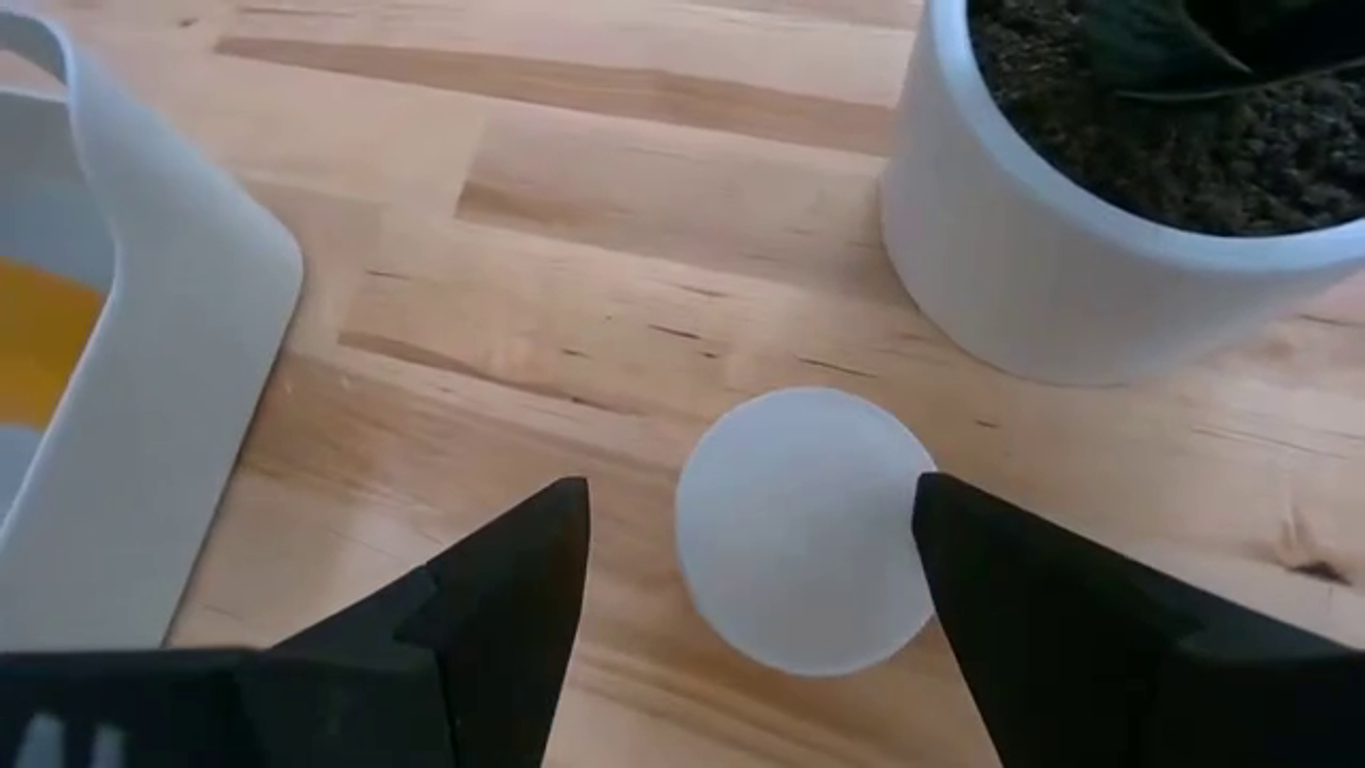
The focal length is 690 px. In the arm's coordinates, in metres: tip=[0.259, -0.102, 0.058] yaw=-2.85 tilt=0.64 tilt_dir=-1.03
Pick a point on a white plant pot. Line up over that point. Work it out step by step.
White plant pot: at (1082, 295)
Going straight down, the gripper lands at: (789, 528)
Error right in the picture ≈ 0.059 m
Error up in the picture ≈ 0.041 m
Picture right, in the arm's axes = (cos(yaw), sin(yaw)) = (cos(-2.85), sin(-2.85)) = (-0.958, -0.287)
Picture up, in the arm's axes = (-sin(yaw), cos(yaw)) = (0.287, -0.958)
Move = error right × picture right + error up × picture up = 0.059 × (-0.958, -0.287) + 0.041 × (0.287, -0.958) = (-0.045, -0.056) m
Goal = tip + move = (0.259, -0.102) + (-0.045, -0.056) = (0.214, -0.158) m
Distance to move = √((-0.045)² + (-0.056)²) = 0.072 m
Lined up before moving (within 0.02 m)? 0.072 ≥ 0.02, so no
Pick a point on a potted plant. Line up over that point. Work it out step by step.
Potted plant: at (1125, 178)
Going straight down, the gripper lands at: (789, 528)
Error right in the picture ≈ 0.064 m
Error up in the picture ≈ 0.057 m
Picture right, in the arm's axes = (cos(yaw), sin(yaw)) = (cos(-2.85), sin(-2.85)) = (-0.958, -0.287)
Picture up, in the arm's axes = (-sin(yaw), cos(yaw)) = (0.287, -0.958)
Move = error right × picture right + error up × picture up = 0.064 × (-0.958, -0.287) + 0.057 × (0.287, -0.958) = (-0.045, -0.073) m
Goal = tip + move = (0.259, -0.102) + (-0.045, -0.073) = (0.214, -0.175) m
Distance to move = √((-0.045)² + (-0.073)²) = 0.086 m
Lined up before moving (within 0.02 m)? 0.086 ≥ 0.02, so no
